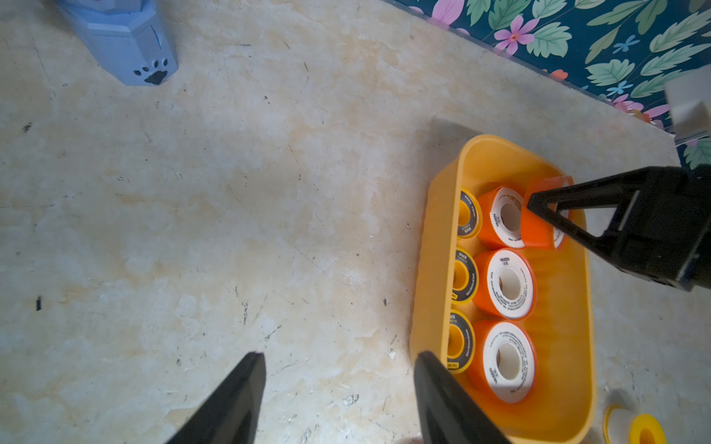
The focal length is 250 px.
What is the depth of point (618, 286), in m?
0.356
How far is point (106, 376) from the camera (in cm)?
17.4
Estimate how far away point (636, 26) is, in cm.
37.9
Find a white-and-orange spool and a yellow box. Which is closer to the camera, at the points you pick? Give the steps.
White-and-orange spool: at (502, 202), depth ≈ 27.0 cm
Yellow box: at (551, 417), depth ≈ 21.6 cm
Compare the depths: 21.6 < 27.0
Closer: yellow box
